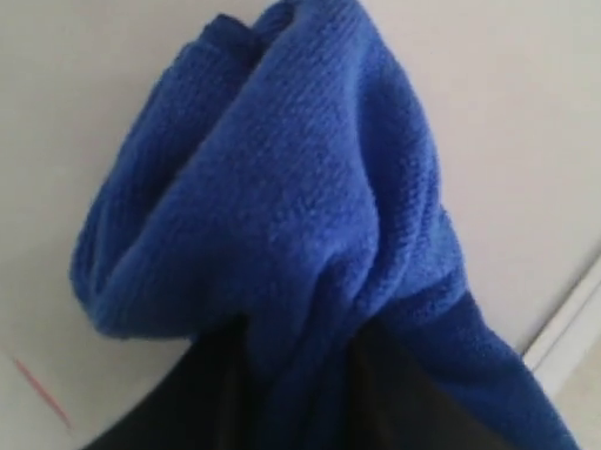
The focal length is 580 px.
Prompt: How far away from the viewer does point <509, 86> sit (cm)? Digits only.
Response: 13.8

Prompt: Is there a red trace in view? Answer yes or no.
Response: Yes

Prompt: Where in the image do you see the bunched cloth, and how far from the camera (in cm)? Answer 'can't see it' if you can't see it.
Response: <274, 158>, 8.9 centimeters

